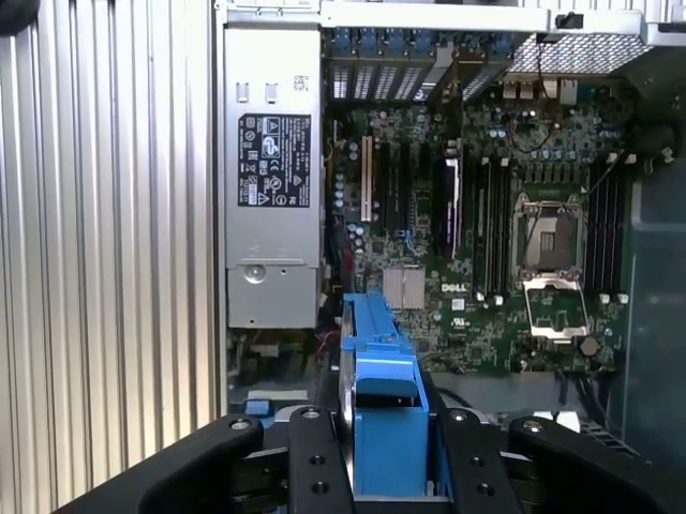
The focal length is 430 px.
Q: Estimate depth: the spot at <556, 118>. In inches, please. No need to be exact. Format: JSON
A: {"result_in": 17}
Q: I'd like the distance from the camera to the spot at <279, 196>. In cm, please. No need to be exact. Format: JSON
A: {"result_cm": 29}
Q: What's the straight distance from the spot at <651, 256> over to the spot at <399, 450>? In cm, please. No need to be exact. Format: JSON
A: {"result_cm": 44}
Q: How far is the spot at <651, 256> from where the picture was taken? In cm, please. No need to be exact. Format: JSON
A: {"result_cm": 43}
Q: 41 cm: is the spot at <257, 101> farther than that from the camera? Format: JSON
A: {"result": false}
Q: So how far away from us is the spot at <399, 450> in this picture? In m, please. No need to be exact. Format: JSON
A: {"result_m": 0.11}
